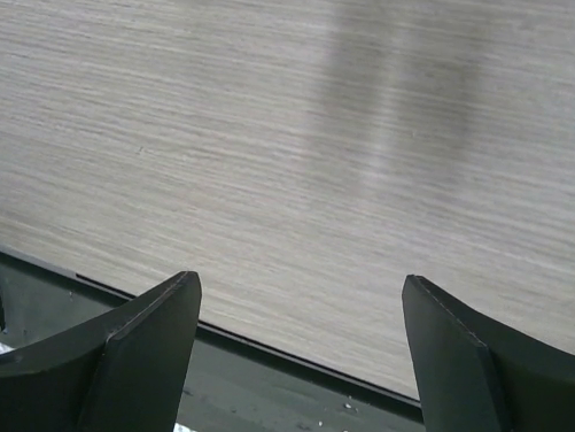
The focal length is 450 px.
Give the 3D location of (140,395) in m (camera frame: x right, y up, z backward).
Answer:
(-0.033, -0.040, -0.100)

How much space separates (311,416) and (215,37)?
250 millimetres

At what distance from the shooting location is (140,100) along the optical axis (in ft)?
0.82

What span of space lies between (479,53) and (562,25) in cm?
2.9

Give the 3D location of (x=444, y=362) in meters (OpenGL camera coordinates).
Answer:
(0.037, -0.035, -0.104)

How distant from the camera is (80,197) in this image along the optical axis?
30.3cm

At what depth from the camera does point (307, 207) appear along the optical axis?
9.36 inches

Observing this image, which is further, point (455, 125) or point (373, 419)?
point (373, 419)

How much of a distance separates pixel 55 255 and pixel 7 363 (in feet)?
0.98

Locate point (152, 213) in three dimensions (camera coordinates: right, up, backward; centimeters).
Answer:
(-8.4, 0.2, -28.4)

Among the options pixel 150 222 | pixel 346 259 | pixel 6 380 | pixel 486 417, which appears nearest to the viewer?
pixel 6 380

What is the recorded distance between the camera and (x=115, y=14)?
232mm

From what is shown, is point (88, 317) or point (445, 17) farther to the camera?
point (88, 317)

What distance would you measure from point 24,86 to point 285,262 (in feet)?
0.62

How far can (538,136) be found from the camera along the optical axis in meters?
0.18

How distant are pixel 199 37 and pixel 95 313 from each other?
0.776 feet

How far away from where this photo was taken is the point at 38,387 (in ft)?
0.21

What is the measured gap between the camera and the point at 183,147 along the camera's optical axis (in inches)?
9.92

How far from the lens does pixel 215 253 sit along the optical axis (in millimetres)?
278

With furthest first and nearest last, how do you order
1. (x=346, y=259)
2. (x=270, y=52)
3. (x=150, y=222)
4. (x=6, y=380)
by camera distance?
(x=150, y=222), (x=346, y=259), (x=270, y=52), (x=6, y=380)

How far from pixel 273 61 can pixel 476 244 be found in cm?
12.8

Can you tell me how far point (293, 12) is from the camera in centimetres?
19.7

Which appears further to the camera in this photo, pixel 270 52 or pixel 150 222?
pixel 150 222
